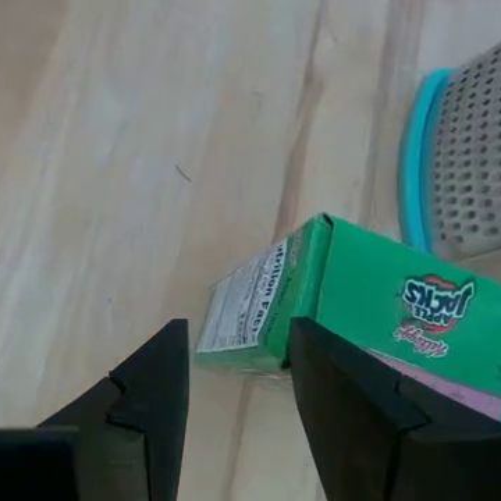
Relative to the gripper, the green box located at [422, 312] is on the right.
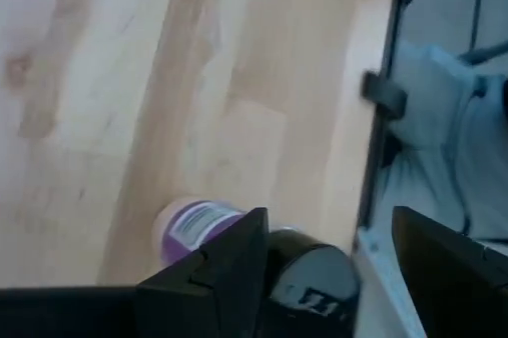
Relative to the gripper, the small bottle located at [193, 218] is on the left.
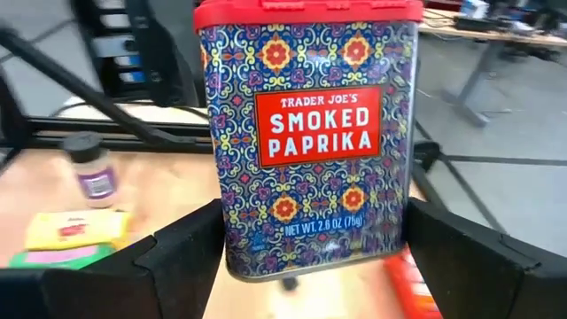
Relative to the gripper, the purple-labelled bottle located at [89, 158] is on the left.
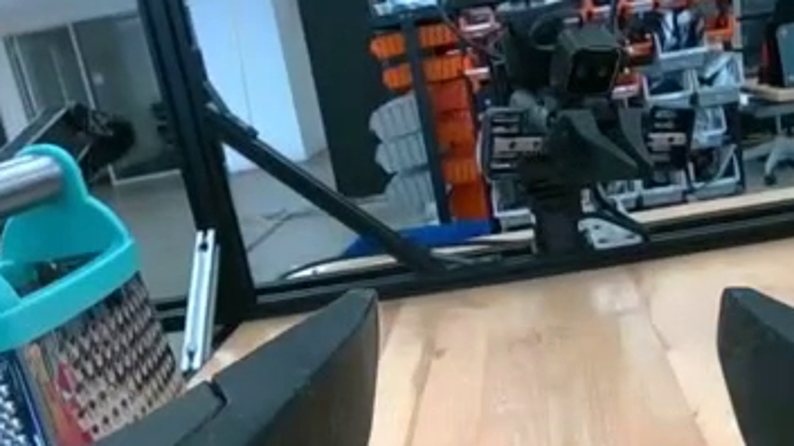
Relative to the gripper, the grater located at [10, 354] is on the left.
